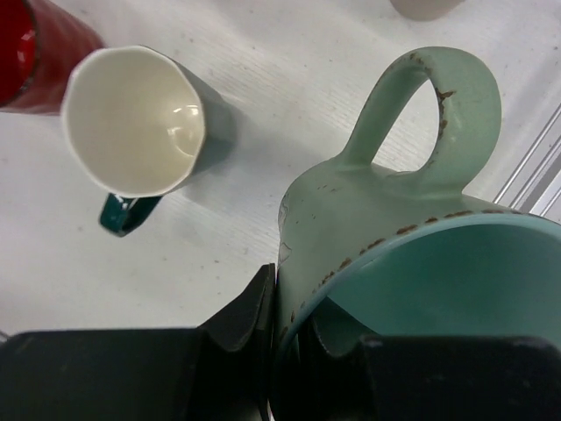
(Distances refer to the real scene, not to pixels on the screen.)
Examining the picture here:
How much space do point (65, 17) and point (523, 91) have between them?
1.151 feet

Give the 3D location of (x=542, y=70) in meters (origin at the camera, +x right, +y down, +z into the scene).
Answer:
(0.201, -0.115, 0.268)

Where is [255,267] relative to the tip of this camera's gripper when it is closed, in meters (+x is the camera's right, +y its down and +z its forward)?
(-0.029, 0.030, 0.173)

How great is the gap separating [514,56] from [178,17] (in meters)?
0.271

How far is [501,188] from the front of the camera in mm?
291

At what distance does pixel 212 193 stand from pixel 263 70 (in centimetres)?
11.4

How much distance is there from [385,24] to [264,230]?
196mm

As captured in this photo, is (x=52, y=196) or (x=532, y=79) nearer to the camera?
(x=532, y=79)

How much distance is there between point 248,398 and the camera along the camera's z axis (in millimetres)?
61

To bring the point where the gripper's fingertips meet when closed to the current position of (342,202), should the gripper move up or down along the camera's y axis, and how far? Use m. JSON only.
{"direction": "up", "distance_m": 0.022}

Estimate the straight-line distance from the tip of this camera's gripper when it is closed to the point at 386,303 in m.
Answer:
0.049

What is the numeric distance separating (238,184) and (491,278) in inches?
8.77

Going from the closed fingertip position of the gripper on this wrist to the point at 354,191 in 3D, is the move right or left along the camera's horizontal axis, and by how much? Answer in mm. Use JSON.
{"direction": "right", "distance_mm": 24}

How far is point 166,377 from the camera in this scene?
0.031m

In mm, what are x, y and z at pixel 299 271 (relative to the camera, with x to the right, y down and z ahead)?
(3, 16, 97)

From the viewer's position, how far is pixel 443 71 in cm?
8.4

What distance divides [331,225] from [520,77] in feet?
0.873

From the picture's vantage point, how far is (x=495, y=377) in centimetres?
3.0

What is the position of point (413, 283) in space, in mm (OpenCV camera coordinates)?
(54, 29, 148)

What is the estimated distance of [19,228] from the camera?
1.092ft

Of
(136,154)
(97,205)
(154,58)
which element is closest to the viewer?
(154,58)

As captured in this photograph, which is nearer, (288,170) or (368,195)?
(368,195)

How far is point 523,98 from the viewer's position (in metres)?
0.274

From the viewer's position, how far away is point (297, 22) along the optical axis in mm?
274

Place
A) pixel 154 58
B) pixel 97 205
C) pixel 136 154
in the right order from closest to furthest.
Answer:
pixel 154 58 → pixel 136 154 → pixel 97 205

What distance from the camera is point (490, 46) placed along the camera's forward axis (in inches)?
10.53
